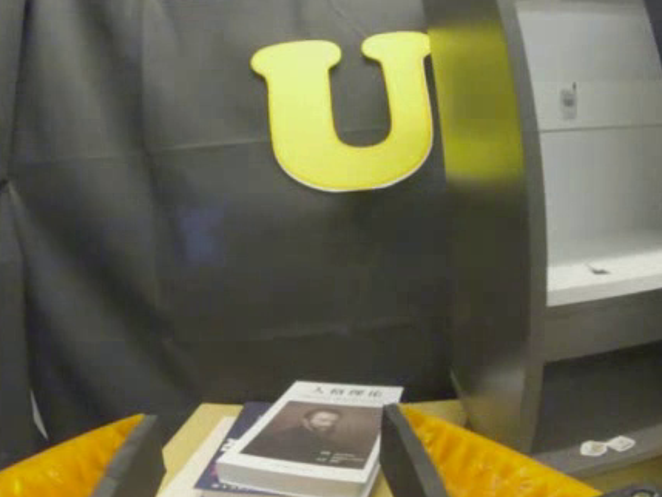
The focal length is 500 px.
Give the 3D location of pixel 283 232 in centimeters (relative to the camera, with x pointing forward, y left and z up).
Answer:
(90.3, 8.7, 3.3)

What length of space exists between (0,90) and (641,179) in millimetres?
1174

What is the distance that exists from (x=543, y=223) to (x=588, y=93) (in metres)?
0.391

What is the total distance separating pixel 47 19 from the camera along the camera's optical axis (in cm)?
81.9

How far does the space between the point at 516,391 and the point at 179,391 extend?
0.749 meters

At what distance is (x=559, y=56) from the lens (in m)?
0.614

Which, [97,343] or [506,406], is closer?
[506,406]

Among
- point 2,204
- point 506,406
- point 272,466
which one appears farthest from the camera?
point 2,204

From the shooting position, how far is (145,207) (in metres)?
0.892

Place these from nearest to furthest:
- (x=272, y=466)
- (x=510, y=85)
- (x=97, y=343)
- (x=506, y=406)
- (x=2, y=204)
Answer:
(x=510, y=85)
(x=506, y=406)
(x=272, y=466)
(x=2, y=204)
(x=97, y=343)

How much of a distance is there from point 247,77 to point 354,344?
2.019 feet

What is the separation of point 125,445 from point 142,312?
2.826ft

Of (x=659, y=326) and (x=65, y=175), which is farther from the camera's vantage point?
(x=65, y=175)

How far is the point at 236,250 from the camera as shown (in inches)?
35.77

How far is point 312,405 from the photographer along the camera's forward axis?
27.08 inches

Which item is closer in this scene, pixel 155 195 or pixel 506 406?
pixel 506 406

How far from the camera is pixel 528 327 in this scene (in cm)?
39.0

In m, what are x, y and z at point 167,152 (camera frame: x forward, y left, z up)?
(0.880, 0.310, 0.205)

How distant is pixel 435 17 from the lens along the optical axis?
0.578 meters

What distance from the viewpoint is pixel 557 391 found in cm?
57.2

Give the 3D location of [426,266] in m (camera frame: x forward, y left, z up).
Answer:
(0.907, -0.178, -0.040)

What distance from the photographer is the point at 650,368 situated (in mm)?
574

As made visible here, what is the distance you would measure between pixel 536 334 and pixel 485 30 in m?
0.305
